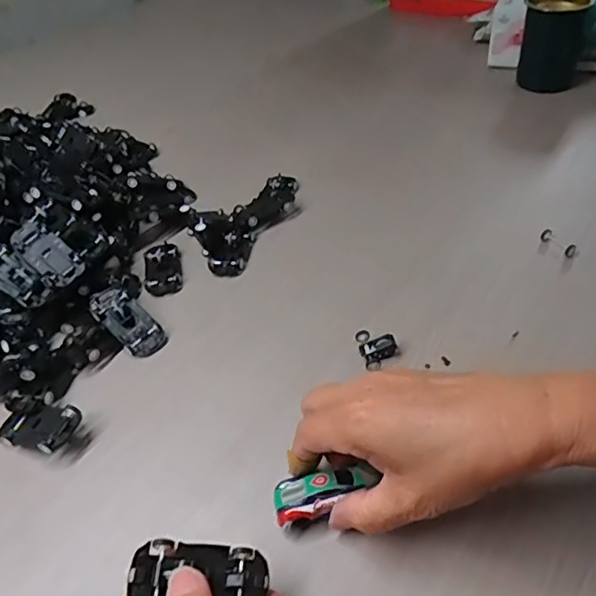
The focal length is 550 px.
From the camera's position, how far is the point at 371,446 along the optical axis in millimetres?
269

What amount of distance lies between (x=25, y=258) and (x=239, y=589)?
0.305 meters

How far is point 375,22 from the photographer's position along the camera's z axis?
960 mm

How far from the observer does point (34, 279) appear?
433 millimetres

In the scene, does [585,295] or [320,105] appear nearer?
[585,295]

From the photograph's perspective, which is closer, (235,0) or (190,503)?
(190,503)

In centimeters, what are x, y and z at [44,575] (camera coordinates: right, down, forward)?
(-14.6, 16.0, 33.1)

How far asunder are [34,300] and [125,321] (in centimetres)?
7.1

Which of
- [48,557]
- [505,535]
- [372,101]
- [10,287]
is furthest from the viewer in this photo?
[372,101]

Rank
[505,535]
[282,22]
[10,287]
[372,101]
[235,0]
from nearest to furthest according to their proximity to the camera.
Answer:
[505,535] → [10,287] → [372,101] → [282,22] → [235,0]

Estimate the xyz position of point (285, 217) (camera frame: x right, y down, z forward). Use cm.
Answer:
(-1.2, -8.0, 53.7)

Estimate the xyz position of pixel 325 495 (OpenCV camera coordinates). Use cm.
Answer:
(1.6, 11.0, 31.1)

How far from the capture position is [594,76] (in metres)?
0.688

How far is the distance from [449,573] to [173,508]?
0.166m

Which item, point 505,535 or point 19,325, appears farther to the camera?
point 19,325

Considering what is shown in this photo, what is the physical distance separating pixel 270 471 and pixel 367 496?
0.265 feet

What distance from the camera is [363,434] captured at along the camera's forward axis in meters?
0.269

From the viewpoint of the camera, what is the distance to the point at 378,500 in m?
0.279

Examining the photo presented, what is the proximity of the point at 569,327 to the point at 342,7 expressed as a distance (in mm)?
823

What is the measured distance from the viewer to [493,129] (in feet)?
2.407

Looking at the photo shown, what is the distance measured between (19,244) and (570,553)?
43.3cm

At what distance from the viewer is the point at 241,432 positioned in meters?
0.368

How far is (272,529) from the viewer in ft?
1.052
